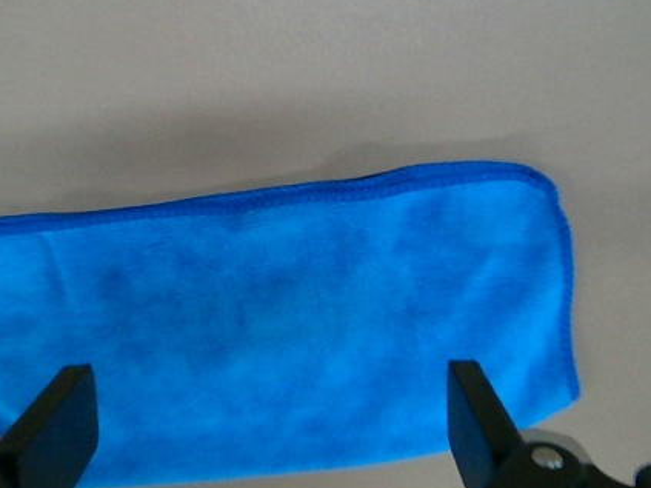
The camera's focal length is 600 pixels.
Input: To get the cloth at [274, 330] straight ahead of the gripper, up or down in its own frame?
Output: down
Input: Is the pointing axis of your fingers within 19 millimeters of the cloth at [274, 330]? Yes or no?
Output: no
